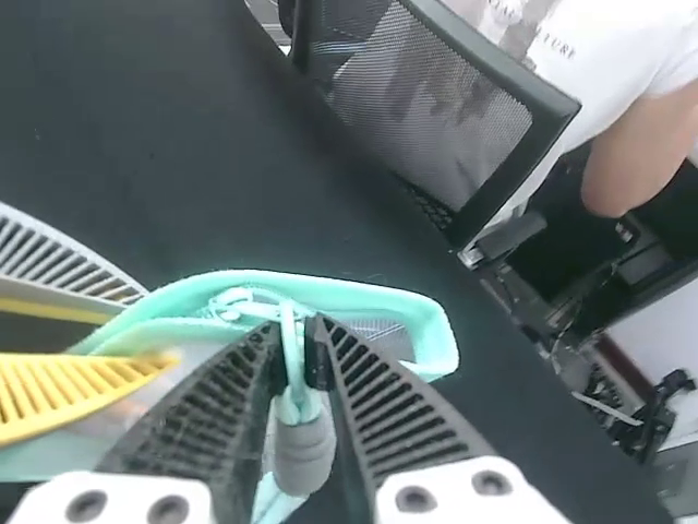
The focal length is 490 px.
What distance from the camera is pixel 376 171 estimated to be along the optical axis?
0.602m

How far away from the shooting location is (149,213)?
429mm

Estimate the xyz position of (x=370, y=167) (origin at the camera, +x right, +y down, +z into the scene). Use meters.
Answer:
(0.034, -0.107, 0.602)

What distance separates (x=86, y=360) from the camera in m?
0.142

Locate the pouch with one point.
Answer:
(382,300)

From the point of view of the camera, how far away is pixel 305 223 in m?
0.497

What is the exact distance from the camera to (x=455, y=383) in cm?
44.8

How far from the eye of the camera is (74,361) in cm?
13.9

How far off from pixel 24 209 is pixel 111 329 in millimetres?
292

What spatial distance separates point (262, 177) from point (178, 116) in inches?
4.31

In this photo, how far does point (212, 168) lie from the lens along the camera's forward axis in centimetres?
49.2

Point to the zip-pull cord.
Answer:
(292, 366)

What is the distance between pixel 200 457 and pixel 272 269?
14.24 inches

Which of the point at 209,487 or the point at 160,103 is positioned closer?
the point at 209,487

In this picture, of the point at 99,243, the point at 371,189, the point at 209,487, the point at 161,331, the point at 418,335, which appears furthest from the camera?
the point at 371,189

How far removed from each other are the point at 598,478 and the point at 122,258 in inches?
17.93

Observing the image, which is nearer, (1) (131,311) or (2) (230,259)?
(1) (131,311)

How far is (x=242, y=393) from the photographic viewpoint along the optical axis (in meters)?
0.102

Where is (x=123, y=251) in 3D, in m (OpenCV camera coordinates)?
(-0.173, -0.003, 0.394)
